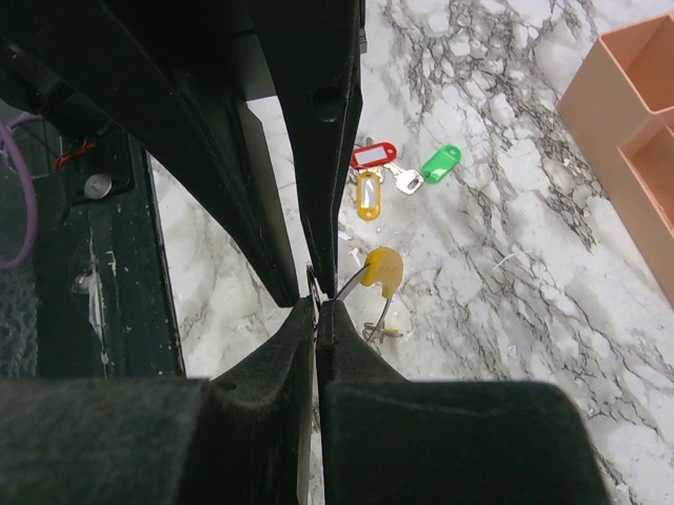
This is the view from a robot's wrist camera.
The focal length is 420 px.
Straight-line range from the fingertips to the green-tagged key @ (443,162): 29.7 cm.
The off-center distance of the red-tagged key @ (380,153) from the gripper centerline is 5.2 cm to the right.
Relative to the jaws, the side-to-side position of the yellow tag @ (369,181) is 4.0 cm to the right.
In the pointing direction, the distance still to close between the jaws and the red-tagged key @ (380,153) is 25.9 cm.
The forward offset of the yellow tag @ (369,181) from the gripper's fingertips along the gripper's axis is 22.9 cm.
